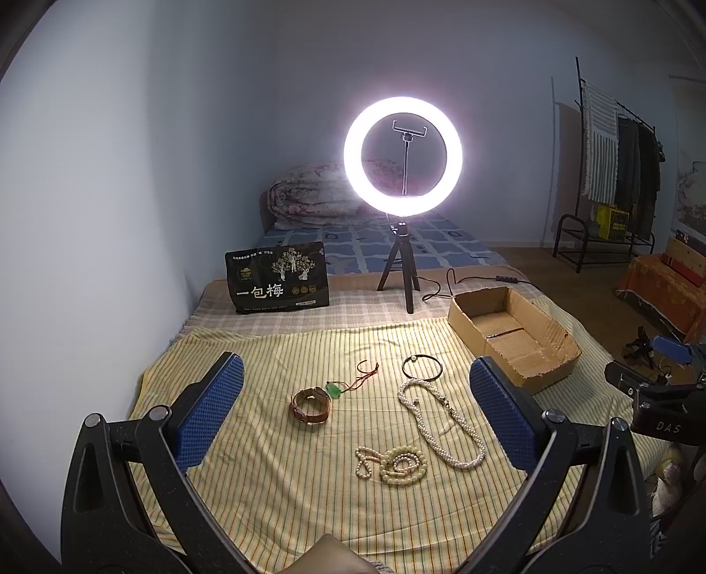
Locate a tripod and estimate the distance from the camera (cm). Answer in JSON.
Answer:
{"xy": [403, 249], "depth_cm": 61.2}

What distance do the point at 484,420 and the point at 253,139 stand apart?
134.9 centimetres

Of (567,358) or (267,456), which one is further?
(567,358)

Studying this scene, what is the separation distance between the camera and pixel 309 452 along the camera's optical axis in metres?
0.305

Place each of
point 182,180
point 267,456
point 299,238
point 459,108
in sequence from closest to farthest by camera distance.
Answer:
point 267,456 < point 182,180 < point 299,238 < point 459,108

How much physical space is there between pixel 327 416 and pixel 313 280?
0.339 m

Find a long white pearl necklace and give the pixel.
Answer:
[441, 424]

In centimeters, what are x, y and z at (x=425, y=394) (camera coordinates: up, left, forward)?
(-18.1, -11.2, 39.1)

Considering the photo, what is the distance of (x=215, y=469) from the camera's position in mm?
261

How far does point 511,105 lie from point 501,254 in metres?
1.179

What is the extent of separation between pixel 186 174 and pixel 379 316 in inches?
24.03

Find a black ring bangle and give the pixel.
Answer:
(422, 368)

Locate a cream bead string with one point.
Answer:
(393,462)

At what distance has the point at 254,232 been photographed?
3.857 ft

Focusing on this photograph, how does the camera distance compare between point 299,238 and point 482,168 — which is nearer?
point 299,238

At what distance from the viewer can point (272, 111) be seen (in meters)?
1.415

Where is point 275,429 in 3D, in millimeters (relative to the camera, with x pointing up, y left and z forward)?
(-215, 112, 334)

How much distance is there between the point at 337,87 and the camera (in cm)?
142.9

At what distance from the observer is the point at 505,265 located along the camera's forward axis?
2.789 ft

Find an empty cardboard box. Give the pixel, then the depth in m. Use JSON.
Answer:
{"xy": [512, 336], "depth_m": 0.489}

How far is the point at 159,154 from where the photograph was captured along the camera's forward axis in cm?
43.9

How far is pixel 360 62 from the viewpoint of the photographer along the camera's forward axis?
134.8 centimetres

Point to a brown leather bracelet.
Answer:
[310, 405]
